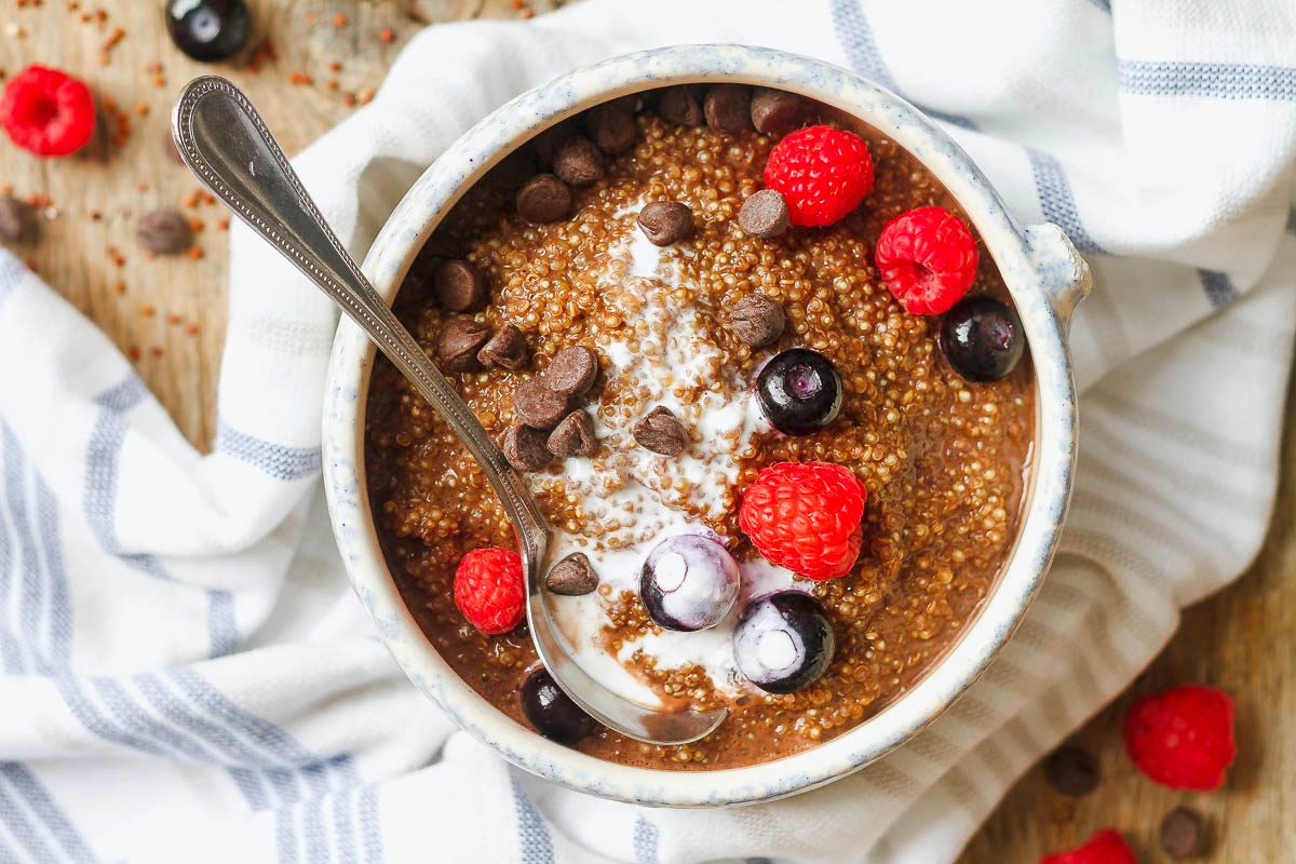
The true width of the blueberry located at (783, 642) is 1.6 cm.
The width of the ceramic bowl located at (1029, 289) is 12.7 cm.
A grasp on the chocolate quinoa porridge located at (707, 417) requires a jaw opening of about 10.9 cm.
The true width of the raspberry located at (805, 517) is 2.0 cm.
